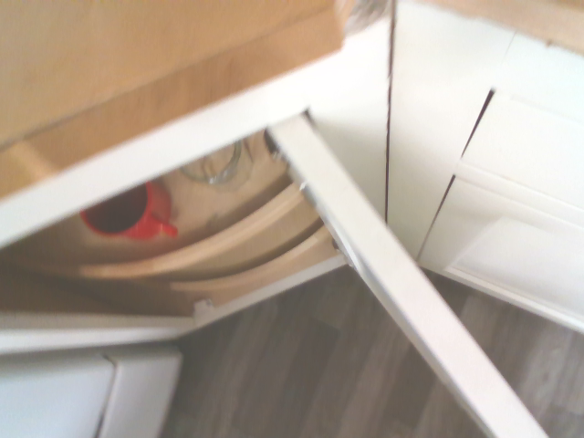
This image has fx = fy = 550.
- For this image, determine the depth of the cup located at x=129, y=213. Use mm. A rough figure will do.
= 698
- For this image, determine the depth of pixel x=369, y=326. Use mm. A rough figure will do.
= 1128
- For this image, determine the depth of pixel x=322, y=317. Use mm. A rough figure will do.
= 1143
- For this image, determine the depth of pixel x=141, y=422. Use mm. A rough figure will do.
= 973
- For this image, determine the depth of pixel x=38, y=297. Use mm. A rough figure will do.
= 673
